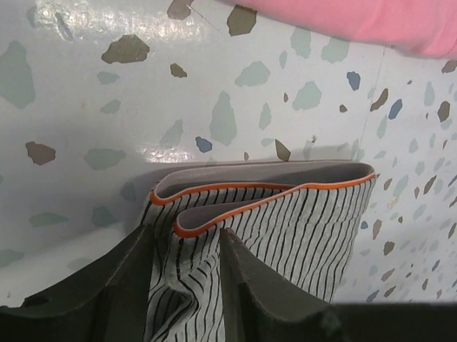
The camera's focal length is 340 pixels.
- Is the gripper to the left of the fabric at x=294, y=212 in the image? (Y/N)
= Y.
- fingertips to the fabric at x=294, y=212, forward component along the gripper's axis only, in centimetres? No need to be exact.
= 3
